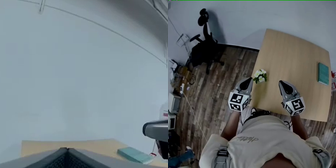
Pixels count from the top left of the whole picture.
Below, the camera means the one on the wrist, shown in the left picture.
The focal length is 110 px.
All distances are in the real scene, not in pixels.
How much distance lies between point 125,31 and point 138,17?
0.631 metres

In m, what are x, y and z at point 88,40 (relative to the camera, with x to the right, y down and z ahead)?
(0.059, -0.479, 1.183)

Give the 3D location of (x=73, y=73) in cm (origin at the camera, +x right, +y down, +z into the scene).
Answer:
(-9.9, -10.3, 105.6)

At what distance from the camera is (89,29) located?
120.9cm

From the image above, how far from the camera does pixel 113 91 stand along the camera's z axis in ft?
4.177

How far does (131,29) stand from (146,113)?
1.299m

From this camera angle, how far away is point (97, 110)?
1.143m

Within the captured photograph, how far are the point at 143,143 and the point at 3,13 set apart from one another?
99.41 inches

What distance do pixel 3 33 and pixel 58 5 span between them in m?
0.664

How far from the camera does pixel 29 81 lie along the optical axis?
0.855 m

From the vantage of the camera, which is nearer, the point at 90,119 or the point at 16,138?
the point at 16,138

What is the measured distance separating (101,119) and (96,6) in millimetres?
1411

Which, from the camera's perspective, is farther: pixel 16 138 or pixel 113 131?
pixel 113 131

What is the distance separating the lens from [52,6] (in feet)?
3.392

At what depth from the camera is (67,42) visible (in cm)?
106.5

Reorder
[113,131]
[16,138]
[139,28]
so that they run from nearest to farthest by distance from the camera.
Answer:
[16,138]
[113,131]
[139,28]

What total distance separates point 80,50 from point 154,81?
4.712ft

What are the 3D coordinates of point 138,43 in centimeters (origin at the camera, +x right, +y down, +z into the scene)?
(85.1, -64.0, 163.2)

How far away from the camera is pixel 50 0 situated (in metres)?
1.030

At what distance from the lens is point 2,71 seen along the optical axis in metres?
0.756

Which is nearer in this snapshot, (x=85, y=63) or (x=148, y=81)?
(x=85, y=63)

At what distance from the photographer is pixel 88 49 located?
117.0 centimetres

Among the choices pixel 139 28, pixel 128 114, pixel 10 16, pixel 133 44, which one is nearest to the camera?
pixel 10 16
